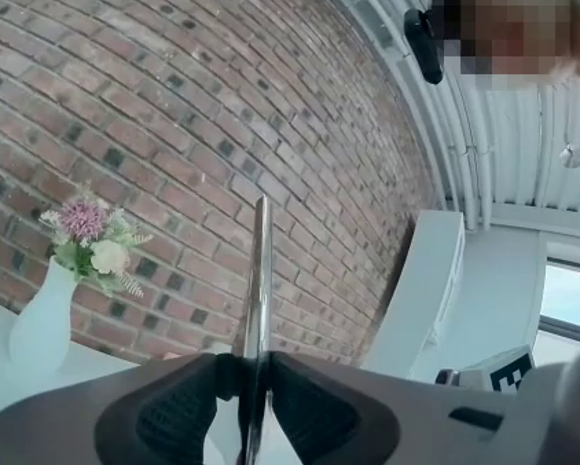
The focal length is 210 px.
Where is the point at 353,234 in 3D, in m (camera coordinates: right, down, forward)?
(0.280, 0.007, 0.923)

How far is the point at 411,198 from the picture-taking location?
4.565 ft

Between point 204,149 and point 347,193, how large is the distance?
1.947 feet

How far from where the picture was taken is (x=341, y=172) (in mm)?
831

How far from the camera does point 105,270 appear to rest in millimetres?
199

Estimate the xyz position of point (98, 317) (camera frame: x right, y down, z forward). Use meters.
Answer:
(-0.420, 0.186, 0.316)

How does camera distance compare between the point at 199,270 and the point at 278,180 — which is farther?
the point at 278,180

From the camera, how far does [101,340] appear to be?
0.316 m

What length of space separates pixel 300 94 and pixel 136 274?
748 millimetres

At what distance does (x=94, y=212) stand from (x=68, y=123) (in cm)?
29.0

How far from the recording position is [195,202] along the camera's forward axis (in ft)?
1.522

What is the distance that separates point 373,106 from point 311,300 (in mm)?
995

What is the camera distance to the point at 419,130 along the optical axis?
1527 mm

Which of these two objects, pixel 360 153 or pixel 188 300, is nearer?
pixel 188 300

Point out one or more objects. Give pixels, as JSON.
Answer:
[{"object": "utensil", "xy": [257, 303]}]

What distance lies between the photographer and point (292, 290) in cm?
70.3

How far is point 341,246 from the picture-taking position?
34.20 inches
